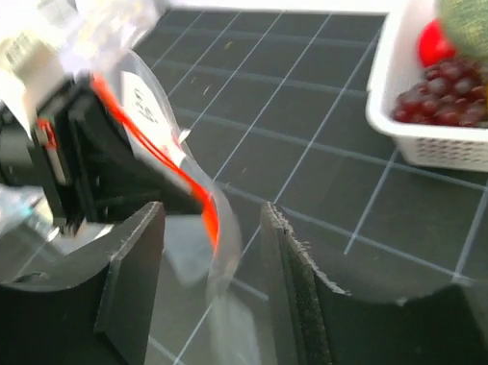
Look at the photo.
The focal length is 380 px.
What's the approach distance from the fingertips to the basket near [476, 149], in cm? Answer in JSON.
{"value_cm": 16.9}
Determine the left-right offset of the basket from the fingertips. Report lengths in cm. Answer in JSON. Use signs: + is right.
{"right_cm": 25.7}
